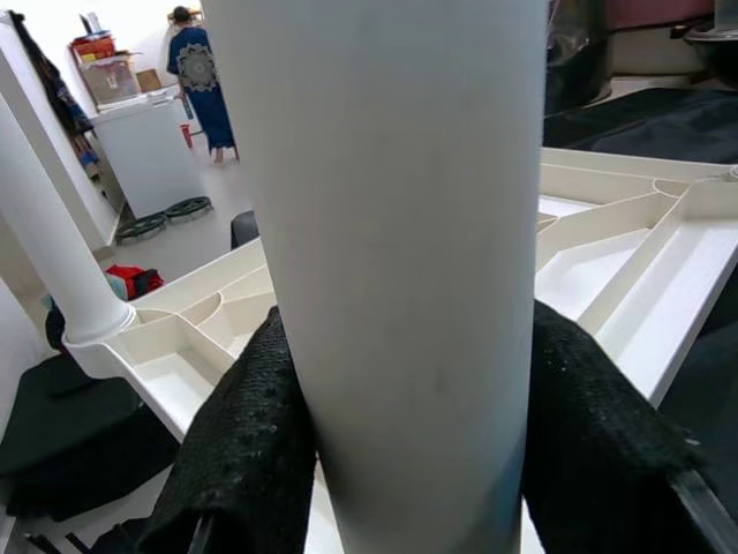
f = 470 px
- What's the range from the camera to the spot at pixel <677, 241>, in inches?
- Close to 14.2 in.
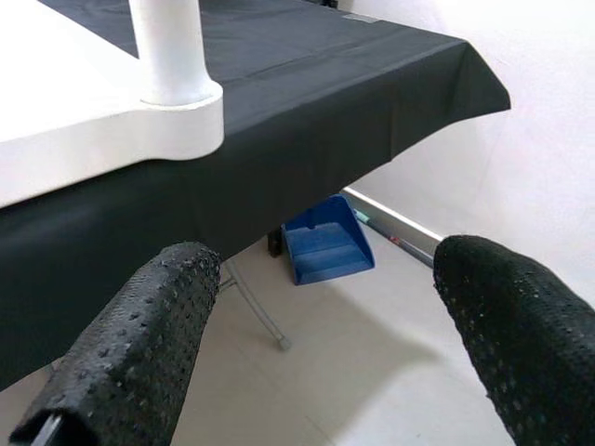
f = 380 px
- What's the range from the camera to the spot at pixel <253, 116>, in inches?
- Close to 12.2 in.
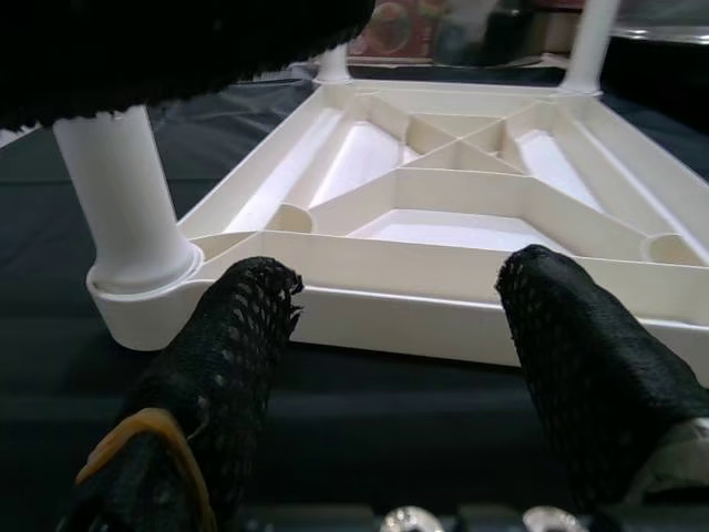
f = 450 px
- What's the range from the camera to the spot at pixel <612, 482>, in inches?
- Close to 2.3 in.
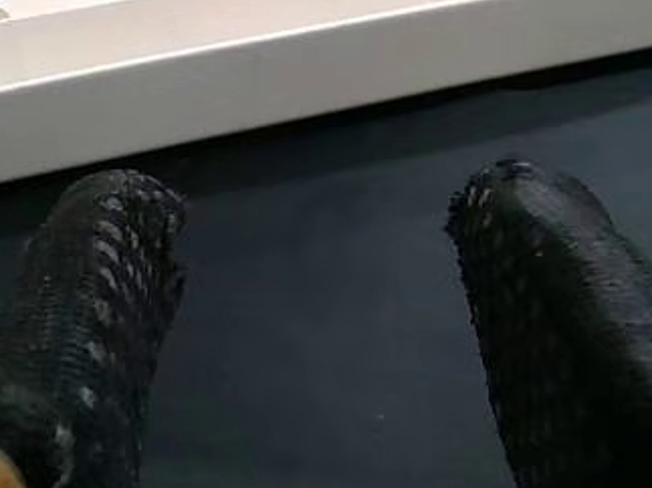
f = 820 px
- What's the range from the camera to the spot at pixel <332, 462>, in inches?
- Close to 6.8 in.
